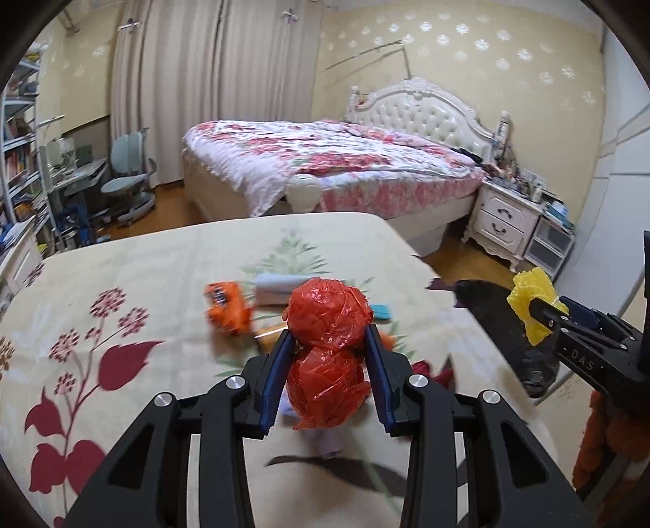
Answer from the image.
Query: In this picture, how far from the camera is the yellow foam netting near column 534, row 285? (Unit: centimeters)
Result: 16.5 cm.
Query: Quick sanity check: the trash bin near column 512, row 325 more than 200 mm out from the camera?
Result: Yes.
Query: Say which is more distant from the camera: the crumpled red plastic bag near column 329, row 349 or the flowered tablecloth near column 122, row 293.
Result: It would be the flowered tablecloth.
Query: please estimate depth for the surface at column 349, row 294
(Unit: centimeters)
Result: The surface at column 349, row 294 sits about 12.1 cm away.
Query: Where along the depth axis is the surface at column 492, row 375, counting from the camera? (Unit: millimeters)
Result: About 205 mm.
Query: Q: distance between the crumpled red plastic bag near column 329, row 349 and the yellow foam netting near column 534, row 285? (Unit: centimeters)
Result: I get 19.5 cm.
